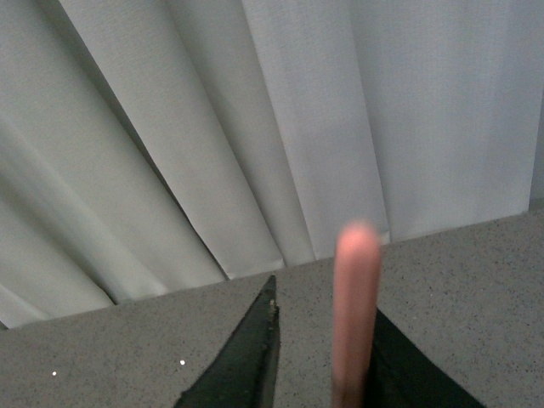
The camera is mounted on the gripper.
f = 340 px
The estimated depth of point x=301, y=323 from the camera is 38.8 centimeters.
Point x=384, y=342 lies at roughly 7.0 centimeters from the camera.
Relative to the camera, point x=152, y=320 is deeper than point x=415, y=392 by 40.4 centimeters.
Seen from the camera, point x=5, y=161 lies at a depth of 36.5 centimeters.
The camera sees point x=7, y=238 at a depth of 42.3 centimeters.
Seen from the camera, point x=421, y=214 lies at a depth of 42.4 centimeters.
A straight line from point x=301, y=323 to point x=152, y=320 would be 21.3 centimeters long.
